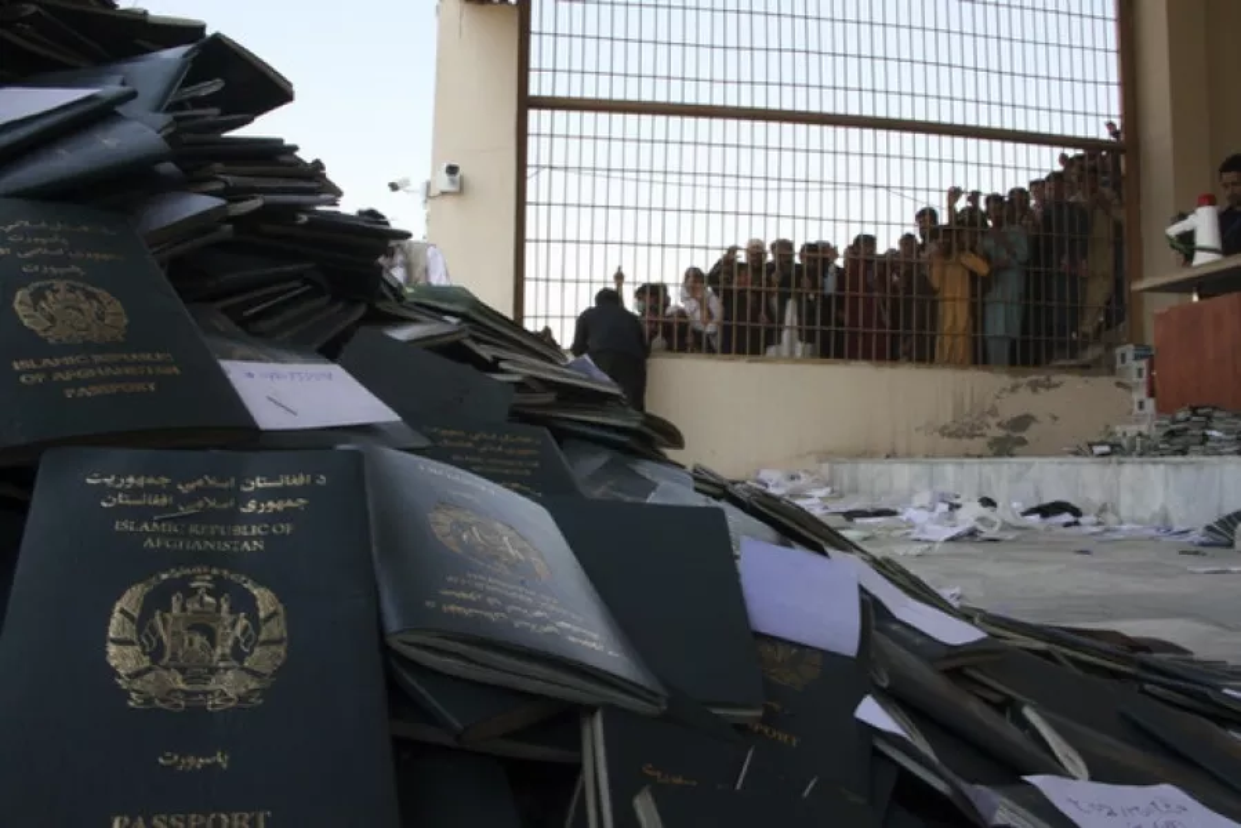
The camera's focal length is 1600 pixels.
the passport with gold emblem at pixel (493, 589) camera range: 18.7 in
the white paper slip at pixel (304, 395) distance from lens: 20.7 in
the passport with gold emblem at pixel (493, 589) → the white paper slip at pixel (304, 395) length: 4.0 in
